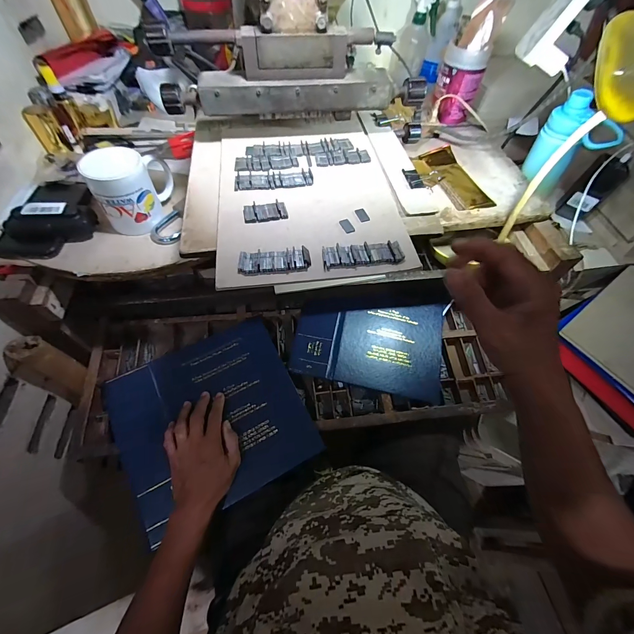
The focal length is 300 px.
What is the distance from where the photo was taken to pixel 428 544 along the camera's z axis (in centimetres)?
32.7

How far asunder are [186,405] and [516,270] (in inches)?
20.04

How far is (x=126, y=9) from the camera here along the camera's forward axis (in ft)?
2.092

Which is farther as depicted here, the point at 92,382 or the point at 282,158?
the point at 92,382

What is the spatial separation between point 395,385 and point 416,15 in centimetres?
84.4

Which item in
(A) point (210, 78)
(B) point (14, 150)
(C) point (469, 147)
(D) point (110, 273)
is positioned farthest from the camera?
(C) point (469, 147)

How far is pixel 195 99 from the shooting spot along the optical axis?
0.376 metres

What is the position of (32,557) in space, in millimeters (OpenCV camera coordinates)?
(-444, 376, 465)

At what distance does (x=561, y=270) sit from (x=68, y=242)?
79.5cm

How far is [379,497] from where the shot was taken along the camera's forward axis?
0.404 metres

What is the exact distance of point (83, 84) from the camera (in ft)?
1.805

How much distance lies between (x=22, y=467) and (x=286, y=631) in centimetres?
47.5

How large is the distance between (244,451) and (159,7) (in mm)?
902

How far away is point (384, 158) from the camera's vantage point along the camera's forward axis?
16.24 inches

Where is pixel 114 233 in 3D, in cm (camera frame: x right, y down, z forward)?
(-31.5, -13.1, 46.4)

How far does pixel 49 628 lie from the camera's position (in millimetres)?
484

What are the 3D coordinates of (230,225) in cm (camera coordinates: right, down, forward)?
(-9.6, -10.2, 33.0)

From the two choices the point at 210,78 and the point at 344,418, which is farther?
the point at 344,418

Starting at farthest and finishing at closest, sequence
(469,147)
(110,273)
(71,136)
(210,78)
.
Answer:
(469,147) > (71,136) > (110,273) > (210,78)

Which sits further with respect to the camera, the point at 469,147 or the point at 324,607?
the point at 469,147

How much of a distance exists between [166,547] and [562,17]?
90.9 cm

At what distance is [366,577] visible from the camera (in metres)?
0.311

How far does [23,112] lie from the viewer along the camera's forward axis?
1.629 ft
